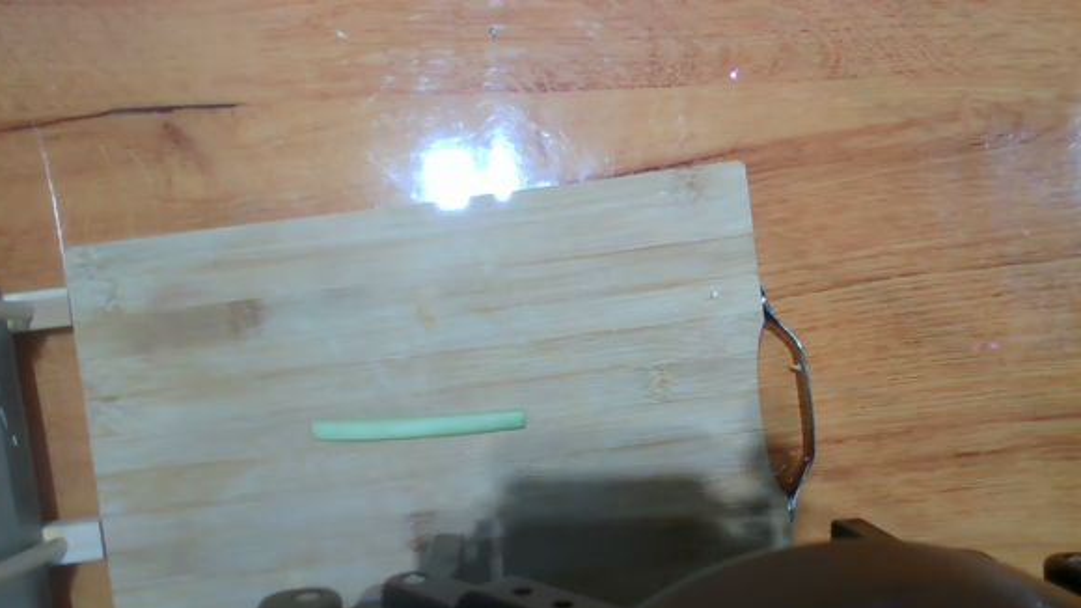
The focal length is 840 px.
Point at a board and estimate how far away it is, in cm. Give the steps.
Position in the image: (556, 304)
Edges: (96, 463), (754, 378)
Span in the image = √((754 - 96)² + (463 - 378)²) = 663 px
True span ≈ 32.2 cm
Depth = focal length · true span / span in the image = 840 · 32.2 / 663 = 40.8 cm
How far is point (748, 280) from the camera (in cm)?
40.7
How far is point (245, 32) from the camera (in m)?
0.424
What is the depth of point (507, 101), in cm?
42.4
